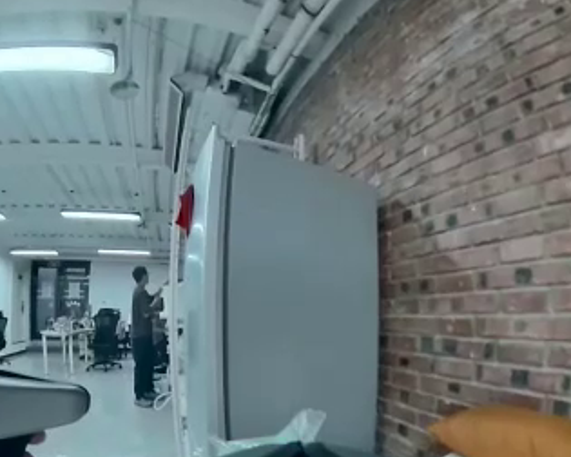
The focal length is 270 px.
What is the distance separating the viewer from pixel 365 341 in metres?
0.760

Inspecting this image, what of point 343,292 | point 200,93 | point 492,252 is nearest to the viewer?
point 492,252

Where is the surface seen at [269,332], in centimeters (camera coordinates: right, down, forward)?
(-4.3, 25.2, 63.3)

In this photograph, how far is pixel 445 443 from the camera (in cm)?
39.2

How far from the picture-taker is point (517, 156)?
560mm

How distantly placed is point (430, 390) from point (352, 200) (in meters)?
0.632

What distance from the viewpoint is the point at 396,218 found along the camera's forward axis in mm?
913

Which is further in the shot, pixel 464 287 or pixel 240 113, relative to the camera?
pixel 240 113

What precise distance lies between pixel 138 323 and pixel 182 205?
100.74 inches

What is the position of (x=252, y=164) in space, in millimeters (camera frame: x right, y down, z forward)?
(-84, -168, 736)

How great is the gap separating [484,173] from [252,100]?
1818 millimetres

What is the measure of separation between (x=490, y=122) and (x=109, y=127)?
3.222 m

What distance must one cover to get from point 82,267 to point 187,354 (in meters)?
4.653

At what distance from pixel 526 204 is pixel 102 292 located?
5275 millimetres

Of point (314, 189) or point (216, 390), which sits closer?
point (216, 390)

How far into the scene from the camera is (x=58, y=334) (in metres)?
3.667

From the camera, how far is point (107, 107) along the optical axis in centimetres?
244.7

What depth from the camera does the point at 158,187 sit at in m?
3.882

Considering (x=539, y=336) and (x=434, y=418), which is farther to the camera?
(x=434, y=418)

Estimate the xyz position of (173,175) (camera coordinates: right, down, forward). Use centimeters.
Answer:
(-146.2, -74.2, 362.3)

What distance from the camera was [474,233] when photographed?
63.6cm

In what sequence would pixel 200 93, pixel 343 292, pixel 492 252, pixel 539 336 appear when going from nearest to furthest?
1. pixel 539 336
2. pixel 492 252
3. pixel 343 292
4. pixel 200 93

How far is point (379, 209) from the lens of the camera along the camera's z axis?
998 millimetres
